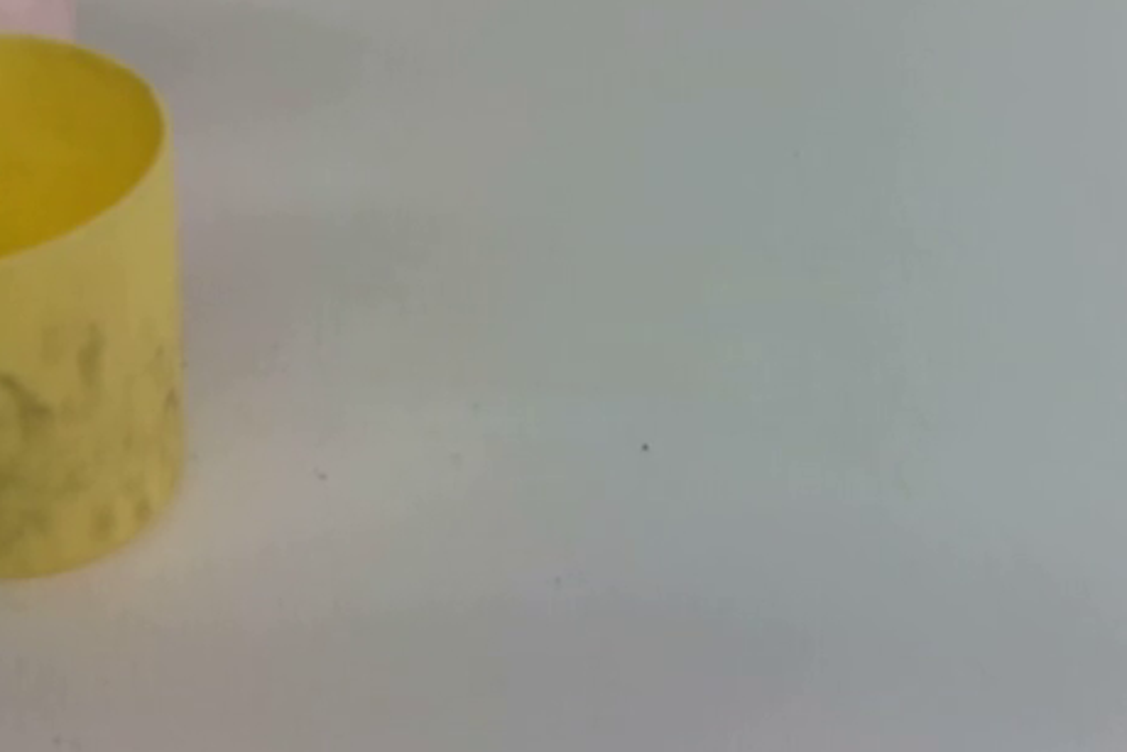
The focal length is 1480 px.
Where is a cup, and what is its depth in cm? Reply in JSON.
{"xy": [69, 304], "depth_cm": 25.0}
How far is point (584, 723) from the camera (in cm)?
28.3
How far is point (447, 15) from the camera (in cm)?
48.5
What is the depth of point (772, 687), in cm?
29.4
